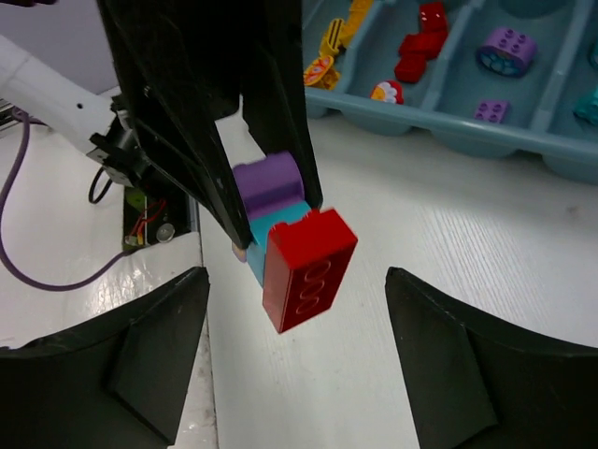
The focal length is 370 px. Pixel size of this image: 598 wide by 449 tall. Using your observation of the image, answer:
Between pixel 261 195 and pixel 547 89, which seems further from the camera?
pixel 547 89

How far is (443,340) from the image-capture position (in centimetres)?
8.8

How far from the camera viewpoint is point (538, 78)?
0.452 m

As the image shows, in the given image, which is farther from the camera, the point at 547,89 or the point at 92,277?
the point at 92,277

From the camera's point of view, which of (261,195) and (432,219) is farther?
(432,219)

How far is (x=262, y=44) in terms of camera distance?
0.162m

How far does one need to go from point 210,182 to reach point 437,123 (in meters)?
0.302

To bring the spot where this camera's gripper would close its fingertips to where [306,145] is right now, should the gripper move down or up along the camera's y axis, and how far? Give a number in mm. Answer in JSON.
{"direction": "up", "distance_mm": 57}

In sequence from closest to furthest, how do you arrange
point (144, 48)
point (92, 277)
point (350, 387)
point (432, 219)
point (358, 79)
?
point (144, 48)
point (350, 387)
point (432, 219)
point (358, 79)
point (92, 277)

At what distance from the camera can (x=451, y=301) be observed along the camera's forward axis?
10.2 cm

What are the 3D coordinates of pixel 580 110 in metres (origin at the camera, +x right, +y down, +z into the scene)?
(0.321, -0.126, 0.410)

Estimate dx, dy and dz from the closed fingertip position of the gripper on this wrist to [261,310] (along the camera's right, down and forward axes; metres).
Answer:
(-0.042, 0.085, 0.300)

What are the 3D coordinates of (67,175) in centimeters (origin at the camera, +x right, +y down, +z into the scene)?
(-42.0, -8.8, 67.1)

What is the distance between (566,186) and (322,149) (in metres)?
0.296

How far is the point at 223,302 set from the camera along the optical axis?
468mm

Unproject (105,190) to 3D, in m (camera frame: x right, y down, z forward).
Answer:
(-0.321, -0.055, 0.616)

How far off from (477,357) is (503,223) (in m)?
0.391

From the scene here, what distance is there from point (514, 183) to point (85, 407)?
18.40 inches

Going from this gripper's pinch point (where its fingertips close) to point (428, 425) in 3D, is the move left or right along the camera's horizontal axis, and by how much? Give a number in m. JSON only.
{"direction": "right", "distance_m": 0.036}

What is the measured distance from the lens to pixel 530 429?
59 millimetres

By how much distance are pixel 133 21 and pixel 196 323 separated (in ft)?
0.352

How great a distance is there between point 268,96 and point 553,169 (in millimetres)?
368

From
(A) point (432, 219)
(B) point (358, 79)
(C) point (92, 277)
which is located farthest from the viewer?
(C) point (92, 277)

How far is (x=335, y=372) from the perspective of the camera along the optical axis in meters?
0.394

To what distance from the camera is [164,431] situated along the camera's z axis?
0.103 meters

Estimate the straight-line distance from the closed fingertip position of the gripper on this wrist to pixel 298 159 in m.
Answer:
0.057

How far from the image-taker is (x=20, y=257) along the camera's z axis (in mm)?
616
